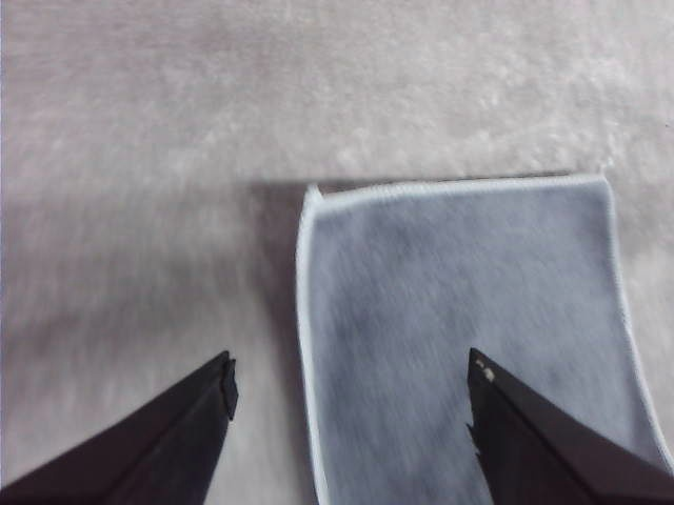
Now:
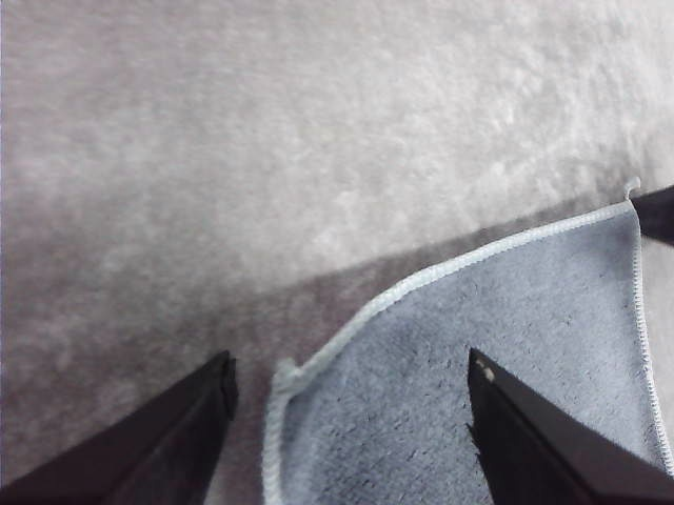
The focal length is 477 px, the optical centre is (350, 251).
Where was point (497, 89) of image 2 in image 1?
[484, 78]
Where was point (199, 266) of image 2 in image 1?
[260, 153]
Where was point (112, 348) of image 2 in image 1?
[207, 187]
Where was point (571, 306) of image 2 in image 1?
[547, 250]
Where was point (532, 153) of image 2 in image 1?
[514, 129]
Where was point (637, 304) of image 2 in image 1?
[613, 263]
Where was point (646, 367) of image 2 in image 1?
[625, 322]
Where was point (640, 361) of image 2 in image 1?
[619, 315]
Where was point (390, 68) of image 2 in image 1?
[397, 52]
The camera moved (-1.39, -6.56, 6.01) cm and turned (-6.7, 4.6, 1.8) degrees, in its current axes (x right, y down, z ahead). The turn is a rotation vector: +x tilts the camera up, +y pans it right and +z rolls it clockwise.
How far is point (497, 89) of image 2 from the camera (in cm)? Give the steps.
Match in image 1: (484, 78)
Lens distortion: small
With the camera's turn undone = (484, 78) rotated by (6.7, -4.6, -1.8) degrees = (443, 12)
Shift in y = 12 − 89 = -77 px
Pixels from centre = 12 − 251 = -239 px
Depth = (focal length × move down − pixels from centre × move ahead) / shift = (477 × (-6.56) − (-239) × 6.01) / (-77) = (-3129.12 − (-1436.39)) / (-77) = -1692.73 / (-77) = 22.0 cm
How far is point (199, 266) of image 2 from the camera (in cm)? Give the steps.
Match in image 1: (260, 153)
Lens distortion: small
With the camera's turn undone = (260, 153) rotated by (6.7, -4.6, -1.8) degrees = (212, 94)
Shift in y = 94 − 266 = -172 px
Pixels from centre = 94 − 251 = -157 px
Depth = (focal length × move down − pixels from centre × move ahead) / shift = (477 × (-6.56) − (-157) × 6.01) / (-172) = (-3129.12 − (-943.57)) / (-172) = -2185.55 / (-172) = 12.7 cm
